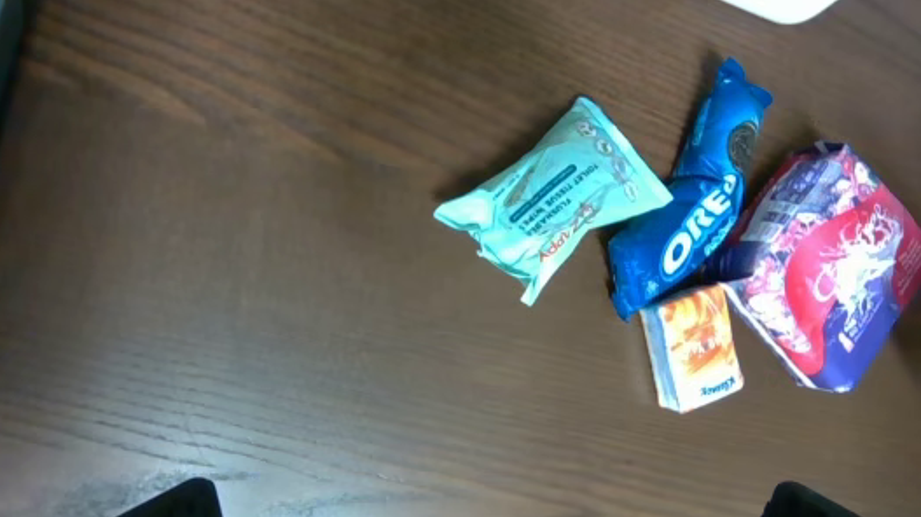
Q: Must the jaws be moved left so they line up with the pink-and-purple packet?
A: nope
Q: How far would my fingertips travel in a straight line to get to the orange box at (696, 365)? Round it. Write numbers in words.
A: thirty centimetres
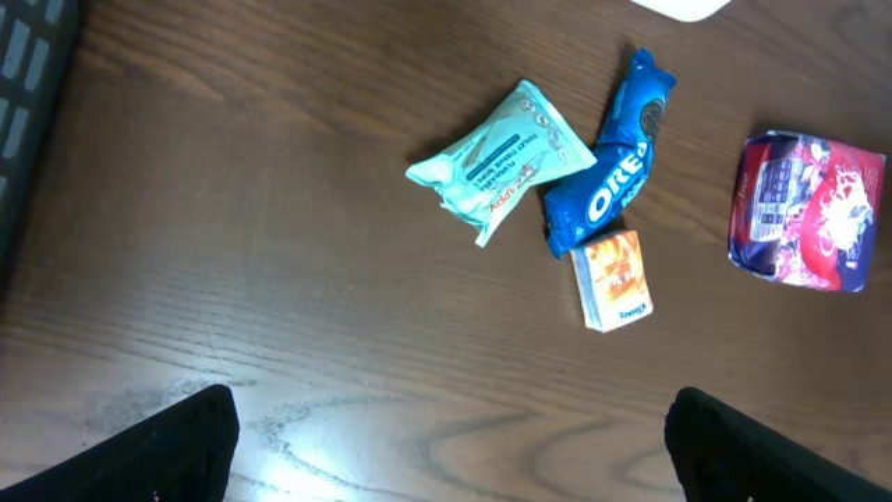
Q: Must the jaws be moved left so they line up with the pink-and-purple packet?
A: nope
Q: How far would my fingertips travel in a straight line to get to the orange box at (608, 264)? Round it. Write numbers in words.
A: thirty centimetres
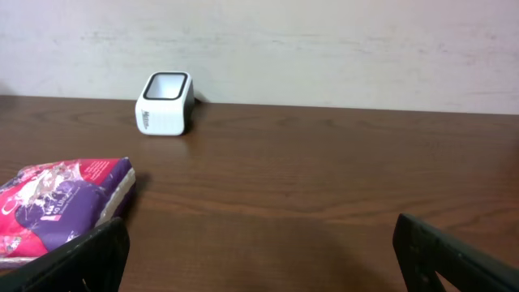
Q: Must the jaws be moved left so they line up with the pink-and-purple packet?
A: yep
